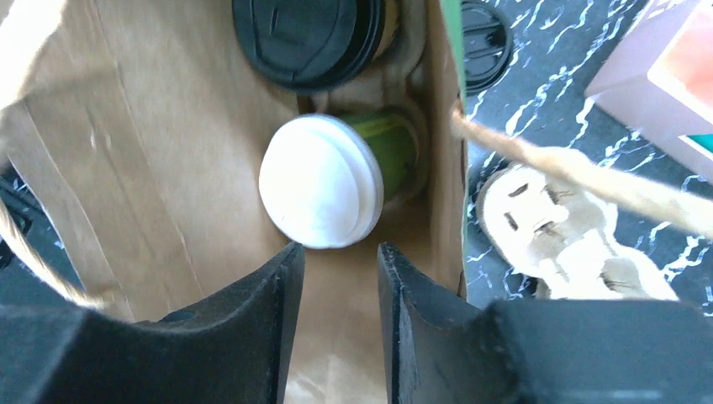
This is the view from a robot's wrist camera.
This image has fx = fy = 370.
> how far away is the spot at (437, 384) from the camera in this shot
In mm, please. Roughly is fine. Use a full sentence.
Seen from the camera, the spot at (437, 384) lies at a depth of 58 mm.
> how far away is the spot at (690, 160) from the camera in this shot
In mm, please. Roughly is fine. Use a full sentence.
Seen from the camera, the spot at (690, 160) lies at a depth of 362 mm.
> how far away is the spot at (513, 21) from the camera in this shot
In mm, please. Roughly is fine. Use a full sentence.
Seen from the camera, the spot at (513, 21) lies at a depth of 363 mm.
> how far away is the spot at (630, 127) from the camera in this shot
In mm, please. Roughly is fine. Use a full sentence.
Seen from the camera, the spot at (630, 127) lies at a depth of 371 mm.
